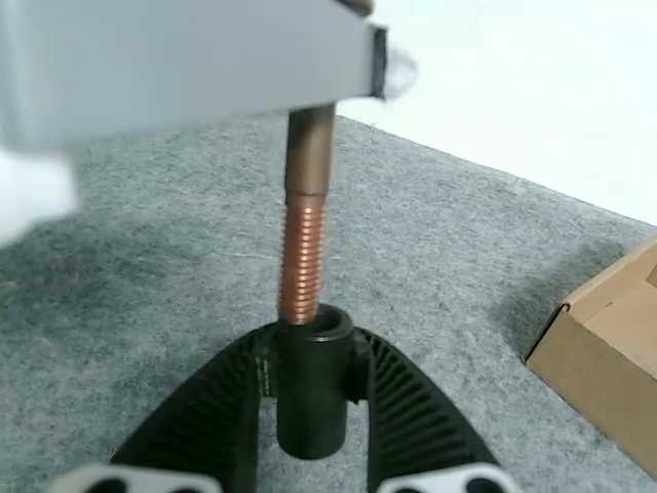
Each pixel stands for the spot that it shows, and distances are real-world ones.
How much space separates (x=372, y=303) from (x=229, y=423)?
0.203m

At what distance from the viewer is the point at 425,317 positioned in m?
0.282

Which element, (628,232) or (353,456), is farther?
(628,232)

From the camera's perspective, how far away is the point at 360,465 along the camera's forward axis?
207mm

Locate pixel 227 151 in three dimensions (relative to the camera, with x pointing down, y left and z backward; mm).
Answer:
(-83, 98, -400)

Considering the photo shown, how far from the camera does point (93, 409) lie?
0.207 metres

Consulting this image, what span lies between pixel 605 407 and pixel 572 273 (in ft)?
0.422

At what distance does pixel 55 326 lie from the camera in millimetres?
237

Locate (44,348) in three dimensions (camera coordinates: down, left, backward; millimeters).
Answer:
(49, 144, -226)

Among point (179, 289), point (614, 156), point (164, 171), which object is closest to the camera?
point (179, 289)

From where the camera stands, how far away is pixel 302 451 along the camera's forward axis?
0.114 metres

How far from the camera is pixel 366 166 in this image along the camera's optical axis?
0.414 metres

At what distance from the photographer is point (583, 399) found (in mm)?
241

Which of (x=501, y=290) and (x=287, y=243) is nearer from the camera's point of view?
(x=287, y=243)

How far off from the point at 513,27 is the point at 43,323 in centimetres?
39.4

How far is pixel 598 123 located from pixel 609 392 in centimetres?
25.2

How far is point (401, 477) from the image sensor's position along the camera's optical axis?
0.078m

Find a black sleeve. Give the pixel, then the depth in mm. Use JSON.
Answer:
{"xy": [310, 394], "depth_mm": 105}
